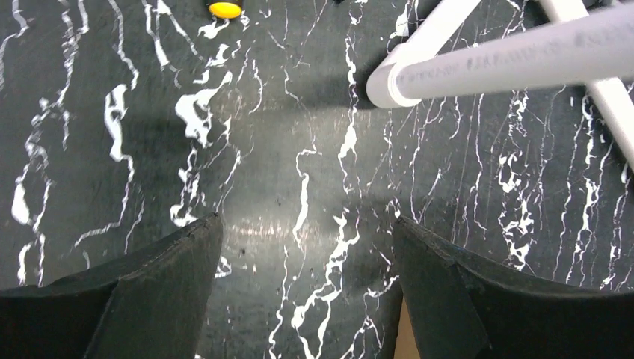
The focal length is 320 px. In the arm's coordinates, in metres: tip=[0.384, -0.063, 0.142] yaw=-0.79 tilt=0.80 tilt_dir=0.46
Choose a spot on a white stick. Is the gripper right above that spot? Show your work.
White stick: pixel (614, 99)
Going straight down, the gripper lands at: (262, 186)
Offset right in the image: about 0.365 m
Offset up in the image: about 0.080 m
Image right, in the arm's axes = (cos(yaw), sin(yaw)) = (cos(-0.79), sin(-0.79)) = (0.704, -0.710)
Image up, in the arm's axes = (-sin(yaw), cos(yaw)) = (0.710, 0.704)
Move = offset right * image right + offset up * image up = 0.365 * (0.704, -0.710) + 0.080 * (0.710, 0.704) = (0.314, -0.203) m
Target = tip + move = (0.384, -0.063) + (0.314, -0.203) = (0.698, -0.266) m
Length of the move = sqrt(0.314^2 + (-0.203)^2) = 0.374 m
Lined up (within 0.02 m)? 0.374 >= 0.02, so no
